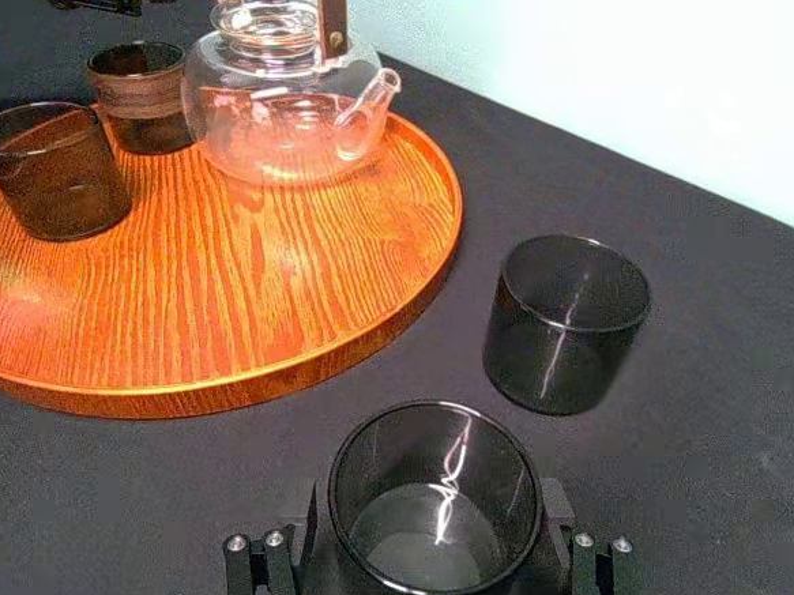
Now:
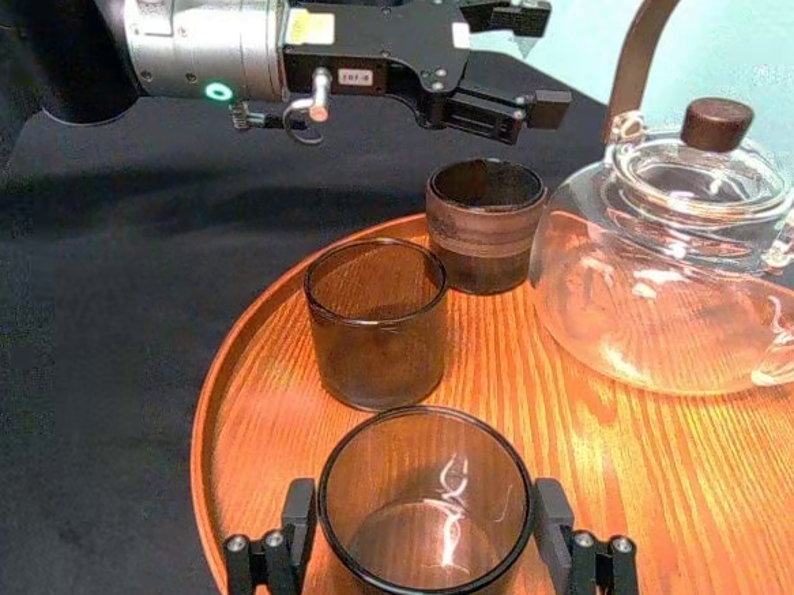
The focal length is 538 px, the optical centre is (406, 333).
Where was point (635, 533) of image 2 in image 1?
[270, 262]
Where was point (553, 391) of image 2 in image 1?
[218, 201]
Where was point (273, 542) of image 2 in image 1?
on the gripper
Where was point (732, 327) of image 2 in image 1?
[310, 120]
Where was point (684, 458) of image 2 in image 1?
[307, 218]
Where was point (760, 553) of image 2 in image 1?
[347, 253]
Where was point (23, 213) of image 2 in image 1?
out of view
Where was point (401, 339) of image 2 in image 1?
[70, 170]
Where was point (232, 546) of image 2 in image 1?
on the gripper
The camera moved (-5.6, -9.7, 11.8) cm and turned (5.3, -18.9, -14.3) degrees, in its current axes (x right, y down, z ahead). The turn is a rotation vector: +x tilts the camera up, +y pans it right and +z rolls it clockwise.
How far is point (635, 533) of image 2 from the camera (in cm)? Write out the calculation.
Match in image 1: (270, 262)
Lens distortion: small
Corrected for the turn = (270, 262) rotated by (-5.3, 18.9, 14.3) degrees = (464, 305)
Shift in y = 305 - 533 = -228 px
Pixels from centre = 305 - 333 = -28 px
Depth = (focal length * move down - pixels from centre * move ahead) / shift = (538 * (-9.7) - (-28) * 11.8) / (-228) = (-5218.6 - (-330.4)) / (-228) = -4888.2 / (-228) = 21.4 cm
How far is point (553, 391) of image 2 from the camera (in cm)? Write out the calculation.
Match in image 1: (218, 201)
Lens distortion: small
Corrected for the turn = (218, 201) rotated by (-5.3, 18.9, 14.3) degrees = (432, 240)
Shift in y = 240 - 391 = -151 px
Pixels from centre = 240 - 333 = -93 px
Depth = (focal length * move down - pixels from centre * move ahead) / shift = (538 * (-9.7) - (-93) * 11.8) / (-151) = (-5218.6 - (-1097.4)) / (-151) = -4121.2 / (-151) = 27.3 cm
